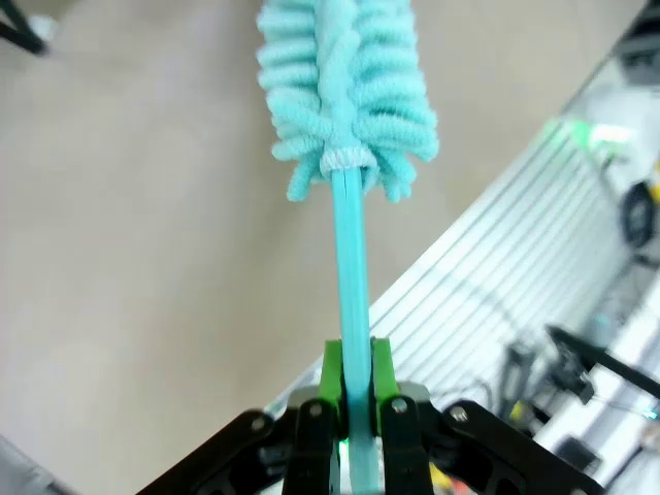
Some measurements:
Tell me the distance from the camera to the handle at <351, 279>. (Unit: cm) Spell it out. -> twelve centimetres
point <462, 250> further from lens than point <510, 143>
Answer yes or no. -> yes
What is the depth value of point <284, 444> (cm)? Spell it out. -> ten centimetres
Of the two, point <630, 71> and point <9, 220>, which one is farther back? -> point <630, 71>
